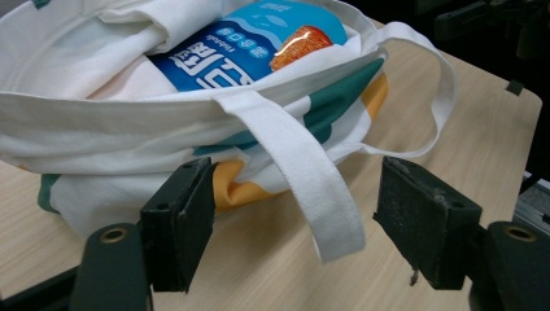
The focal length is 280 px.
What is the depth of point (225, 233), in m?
0.219
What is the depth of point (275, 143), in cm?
12.5
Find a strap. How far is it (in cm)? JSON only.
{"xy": [305, 169], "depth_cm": 11.9}
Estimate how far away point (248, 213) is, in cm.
23.4
